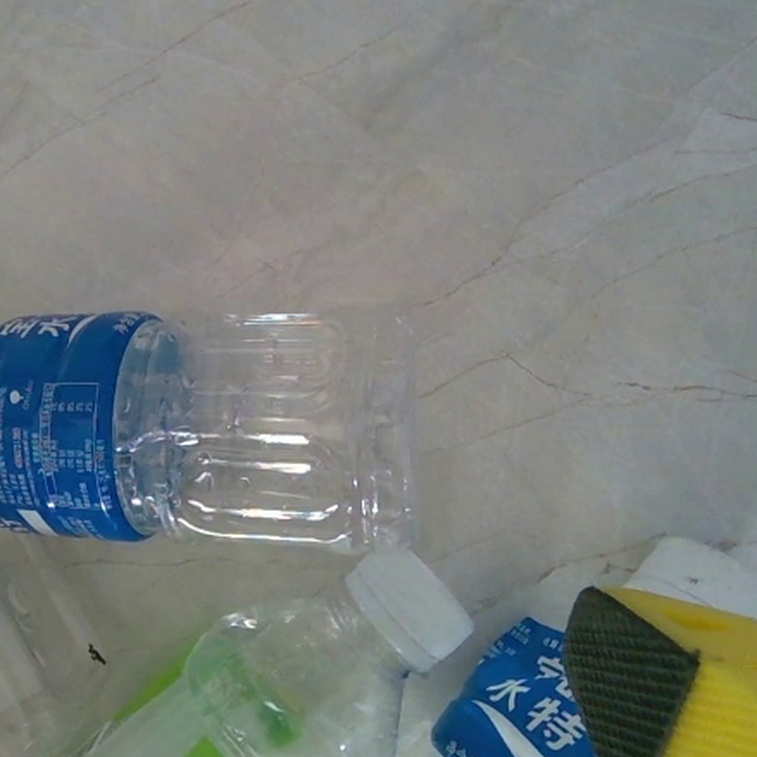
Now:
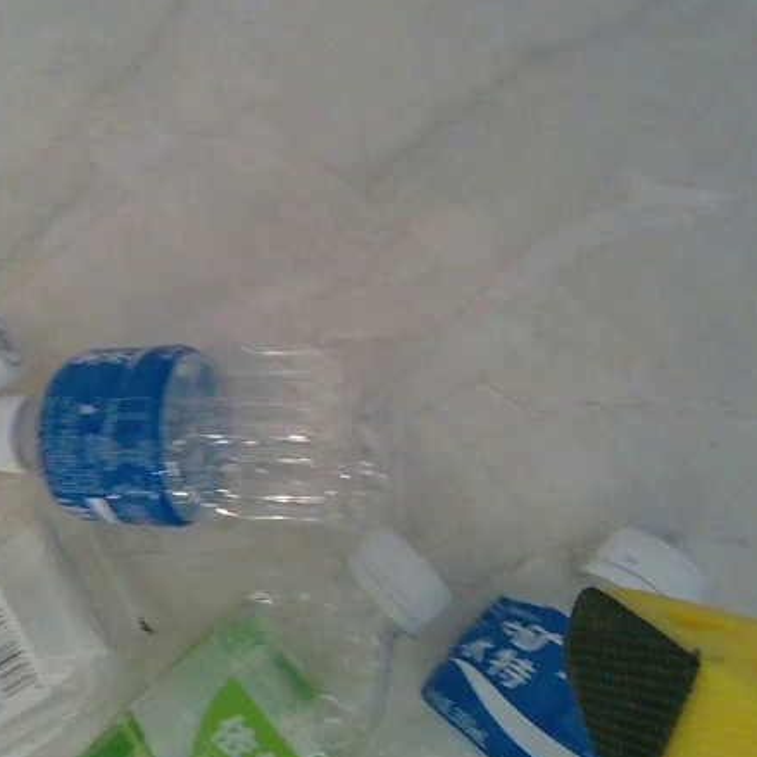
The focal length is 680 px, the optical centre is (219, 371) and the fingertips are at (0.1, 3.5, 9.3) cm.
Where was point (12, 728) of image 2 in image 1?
out of view
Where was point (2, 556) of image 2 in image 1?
out of view
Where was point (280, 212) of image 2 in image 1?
[260, 146]
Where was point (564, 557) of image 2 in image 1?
[599, 568]
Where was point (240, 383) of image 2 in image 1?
[215, 364]
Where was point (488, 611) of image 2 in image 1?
[509, 634]
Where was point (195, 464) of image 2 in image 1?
[157, 469]
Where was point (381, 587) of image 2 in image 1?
[387, 612]
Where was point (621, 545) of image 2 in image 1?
[676, 560]
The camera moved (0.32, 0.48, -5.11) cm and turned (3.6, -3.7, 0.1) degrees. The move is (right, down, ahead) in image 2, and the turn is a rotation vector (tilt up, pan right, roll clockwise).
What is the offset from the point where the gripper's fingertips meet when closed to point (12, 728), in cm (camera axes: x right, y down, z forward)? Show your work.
In image 1: out of view, so can't triangulate
Depth ≈ 22.8 cm
Right of the camera = (x - centre x) · depth / focal length = (12 - 219) · 22.8 / 680 = -6.9 cm
Down from the camera = (y - centre y) · depth / focal length = (728 - 371) · 22.8 / 680 = 12.0 cm
From the fingertips = (right, down, depth) - fingertips = (-6.9, 12.0, 22.8) - (0.1, 3.5, 9.3) = (-7.0, 8.5, 13.5) cm
Is that point where the fingertips would close? no
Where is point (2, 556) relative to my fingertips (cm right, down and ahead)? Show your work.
In image 1: out of view, so can't triangulate
Depth ≈ 23.4 cm
Right of the camera = (x - centre x) · depth / focal length = (2 - 219) · 23.4 / 680 = -7.5 cm
Down from the camera = (y - centre y) · depth / focal length = (556 - 371) · 23.4 / 680 = 6.4 cm
From the fingertips = (right, down, depth) - fingertips = (-7.5, 6.4, 23.4) - (0.1, 3.5, 9.3) = (-7.6, 2.9, 14.1) cm
Is that point where the fingertips would close? no
